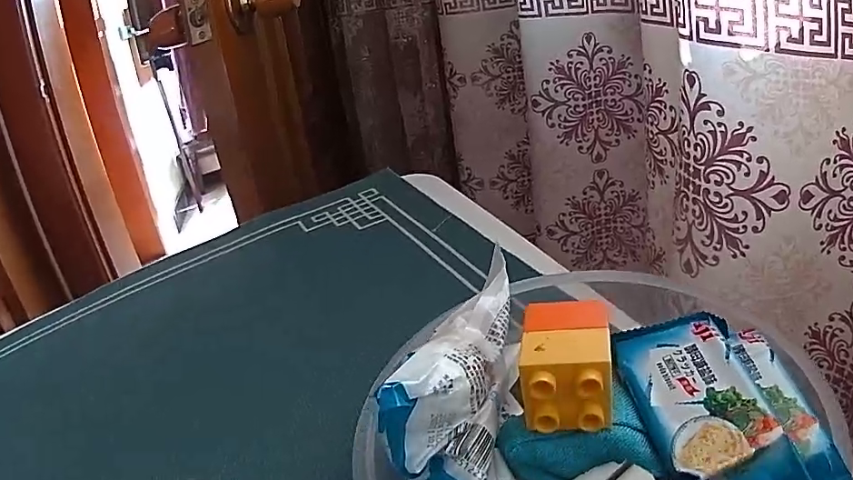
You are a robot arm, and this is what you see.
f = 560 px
Moving the yellow-and-orange toy brick at (564, 375) horizontally to reach the heaped translucent plastic bowl at (832, 410): right or left?
1: left
2: right
2
Hey, can you tell me if the yellow-and-orange toy brick at (564, 375) is narrower than 20 mm?
1: No
2: Yes
1
